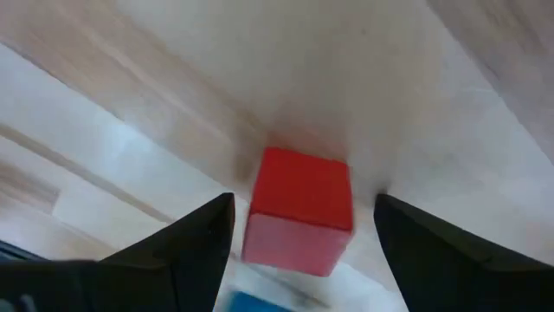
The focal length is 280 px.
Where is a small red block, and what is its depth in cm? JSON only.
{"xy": [298, 212], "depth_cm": 8.7}
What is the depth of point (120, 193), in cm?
14.2
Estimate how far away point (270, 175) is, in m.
0.10
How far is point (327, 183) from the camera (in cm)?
9.7
